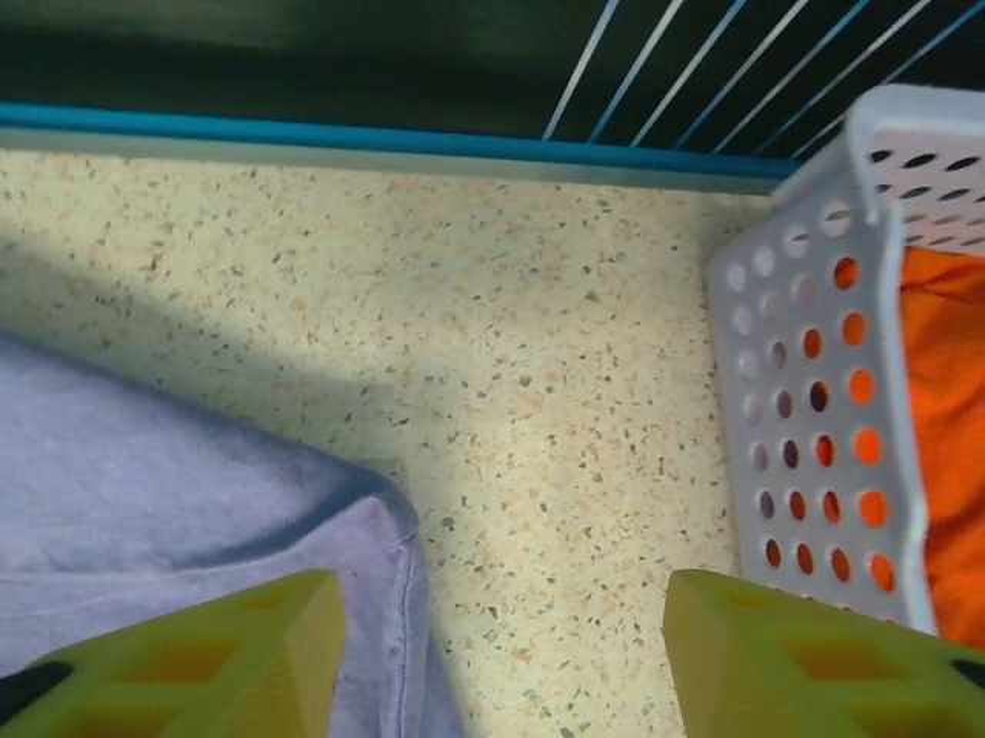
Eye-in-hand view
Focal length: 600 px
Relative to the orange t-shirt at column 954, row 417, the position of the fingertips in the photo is lower.
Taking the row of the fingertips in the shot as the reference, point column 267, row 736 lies below it.
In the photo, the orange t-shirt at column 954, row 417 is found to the right of the gripper.
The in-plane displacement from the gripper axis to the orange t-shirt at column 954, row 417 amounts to 5.7 in to the right and 1.0 in down.
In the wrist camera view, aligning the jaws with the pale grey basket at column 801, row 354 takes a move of 3.3 in to the right and 0.1 in up.
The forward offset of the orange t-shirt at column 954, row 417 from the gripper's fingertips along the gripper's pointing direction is 3.9 in.
